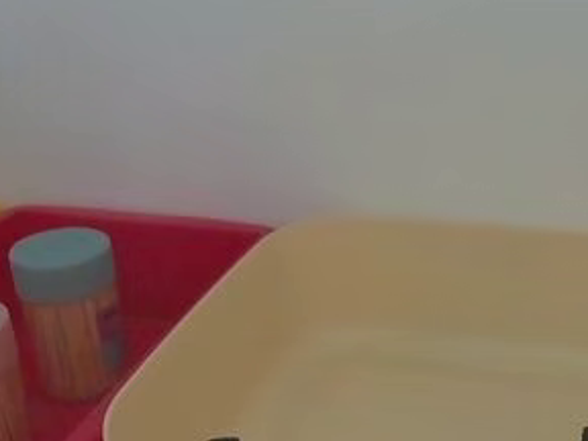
The spot at pixel 174,356 and the spot at pixel 315,188: which of them is farther from the lens? Answer in a sentence. -> My answer is the spot at pixel 315,188.
I'd like the distance from the camera to the spot at pixel 337,415. I need it in metres. Tell me briefly. -> Estimated at 0.414m.
Estimate, in the real 3D scene, the distance from the spot at pixel 174,356 to the spot at pixel 393,397. I need it in metres. Tell me briefly. -> approx 0.137m
Depth reading at the spot at pixel 239,176 (metres)? Tell me briefly. -> Roughly 0.488m.
